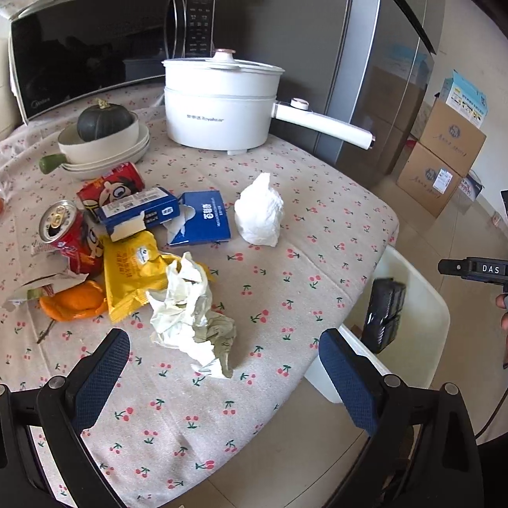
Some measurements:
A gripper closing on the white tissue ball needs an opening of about 0.058 meters.
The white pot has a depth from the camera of 0.334 meters.
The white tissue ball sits 0.251 meters from the camera.
